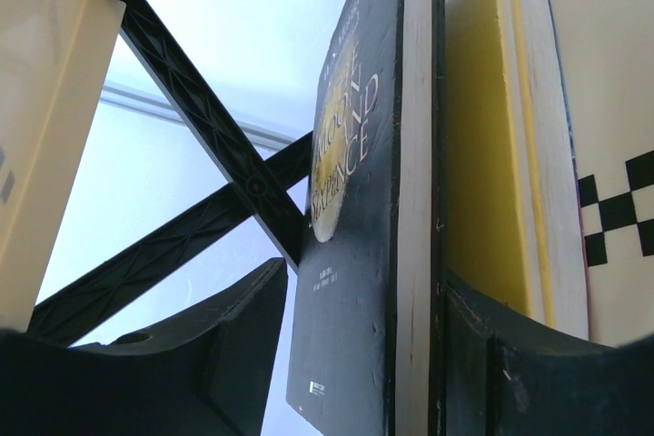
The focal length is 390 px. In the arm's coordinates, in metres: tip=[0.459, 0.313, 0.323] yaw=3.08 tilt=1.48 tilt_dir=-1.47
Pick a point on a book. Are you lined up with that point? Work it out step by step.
Book: pixel (361, 392)
Where the gripper would land if lowered vertically: (352, 270)
Offset right in the image ≈ 0.020 m
Offset up in the image ≈ -0.046 m
Image right, in the arm's axes = (cos(yaw), sin(yaw)) = (cos(3.08), sin(3.08)) = (-0.998, 0.062)
Image up, in the arm's axes = (-sin(yaw), cos(yaw)) = (-0.062, -0.998)
Move = offset right × image right + offset up × image up = 0.020 × (-0.998, 0.062) + (-0.046) × (-0.062, -0.998) = (-0.017, 0.047) m
Target = tip + move = (0.459, 0.313) + (-0.017, 0.047) = (0.442, 0.360) m
Length of the move = √((-0.017)² + 0.047²) = 0.050 m
Lined up (within 0.02 m)? 0.050 ≥ 0.02, so no
